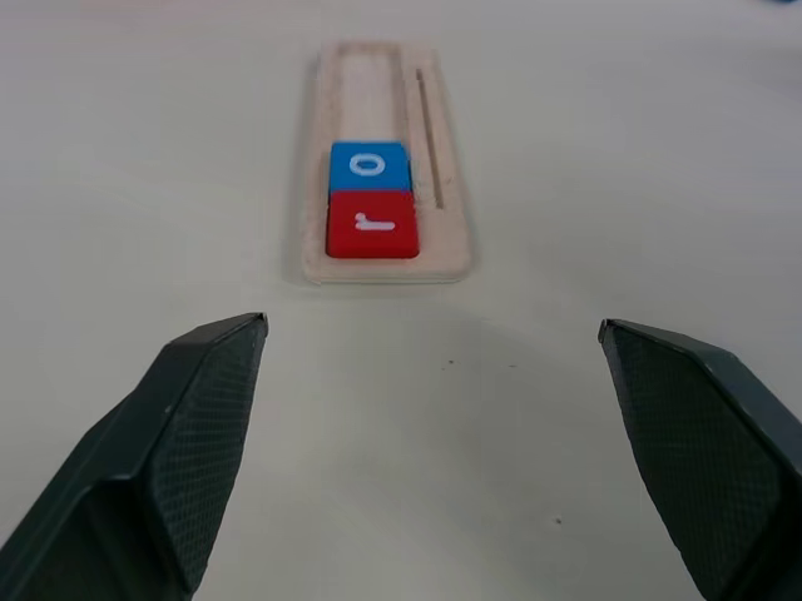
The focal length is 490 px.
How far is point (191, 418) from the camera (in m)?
0.07
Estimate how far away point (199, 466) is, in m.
0.07
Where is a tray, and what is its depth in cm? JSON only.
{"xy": [376, 87], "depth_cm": 26.4}
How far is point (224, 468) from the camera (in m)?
0.08
